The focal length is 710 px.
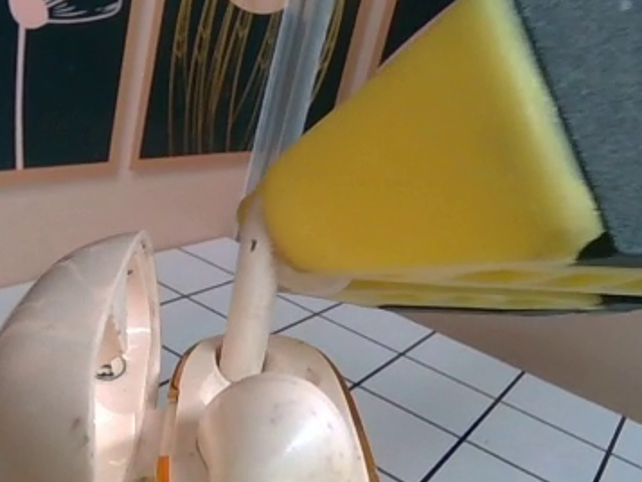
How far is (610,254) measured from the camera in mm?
83

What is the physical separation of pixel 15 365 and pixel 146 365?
3.2 centimetres

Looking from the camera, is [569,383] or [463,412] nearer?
[463,412]

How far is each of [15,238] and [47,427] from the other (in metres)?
0.618

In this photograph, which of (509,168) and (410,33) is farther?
(410,33)

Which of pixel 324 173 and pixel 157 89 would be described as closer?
pixel 324 173

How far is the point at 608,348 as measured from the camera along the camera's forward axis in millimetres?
771

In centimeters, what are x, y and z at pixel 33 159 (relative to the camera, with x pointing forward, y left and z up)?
(60.8, 25.3, 7.3)

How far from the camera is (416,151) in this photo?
0.287ft

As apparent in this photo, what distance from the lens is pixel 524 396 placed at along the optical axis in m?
0.698

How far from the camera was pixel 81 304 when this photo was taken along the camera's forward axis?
0.067m

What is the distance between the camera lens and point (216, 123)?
828 millimetres

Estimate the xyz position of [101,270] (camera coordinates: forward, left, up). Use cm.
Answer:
(7.5, 2.4, -0.3)

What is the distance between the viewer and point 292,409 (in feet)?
0.216

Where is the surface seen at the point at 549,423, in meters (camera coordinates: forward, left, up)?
(0.658, -0.205, -0.166)

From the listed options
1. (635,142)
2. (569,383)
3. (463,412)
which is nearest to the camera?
(635,142)

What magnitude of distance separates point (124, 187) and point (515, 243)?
0.683 metres

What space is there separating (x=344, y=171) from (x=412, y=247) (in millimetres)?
13

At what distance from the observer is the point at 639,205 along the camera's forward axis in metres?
0.084

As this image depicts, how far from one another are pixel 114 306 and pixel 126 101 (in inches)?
25.71

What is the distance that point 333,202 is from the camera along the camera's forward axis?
9.2cm

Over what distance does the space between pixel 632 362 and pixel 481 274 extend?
0.741 meters

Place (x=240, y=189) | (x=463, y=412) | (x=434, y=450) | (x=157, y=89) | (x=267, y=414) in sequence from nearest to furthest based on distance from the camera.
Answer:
(x=267, y=414)
(x=434, y=450)
(x=463, y=412)
(x=157, y=89)
(x=240, y=189)
